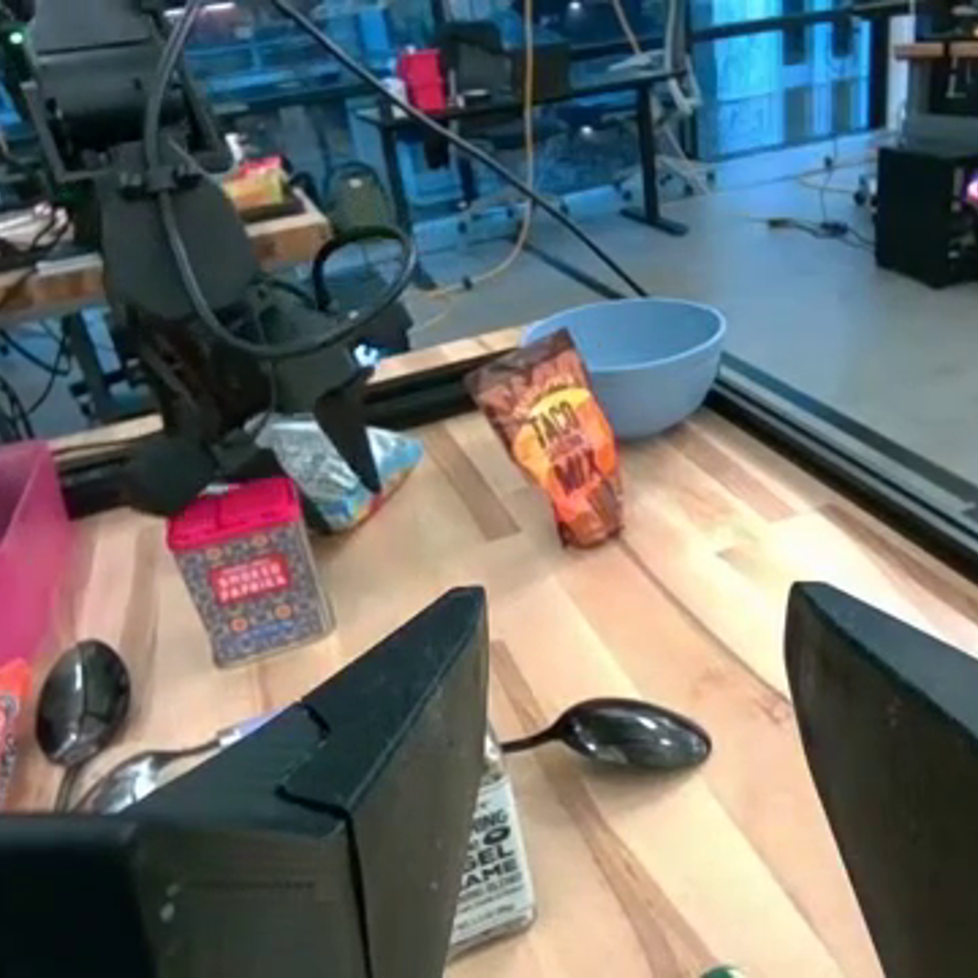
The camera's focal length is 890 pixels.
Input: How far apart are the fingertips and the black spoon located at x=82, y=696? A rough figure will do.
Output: Something like 41 cm.
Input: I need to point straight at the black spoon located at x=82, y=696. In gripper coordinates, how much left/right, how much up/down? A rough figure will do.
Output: You'd move 25 cm left and 19 cm down.
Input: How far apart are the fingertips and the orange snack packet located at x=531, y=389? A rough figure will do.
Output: Something like 41 cm.
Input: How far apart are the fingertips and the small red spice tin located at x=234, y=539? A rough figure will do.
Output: Something like 38 cm.
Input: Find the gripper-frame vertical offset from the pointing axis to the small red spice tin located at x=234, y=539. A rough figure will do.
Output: Shift 13 cm down.
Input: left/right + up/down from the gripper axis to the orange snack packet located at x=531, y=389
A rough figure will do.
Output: Shift 3 cm left and 7 cm down.
